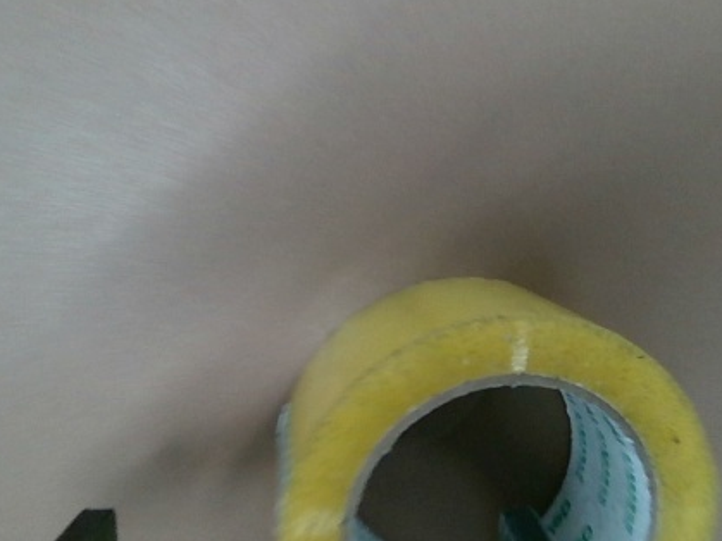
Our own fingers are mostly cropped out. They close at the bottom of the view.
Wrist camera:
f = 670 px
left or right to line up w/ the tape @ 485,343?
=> Right.
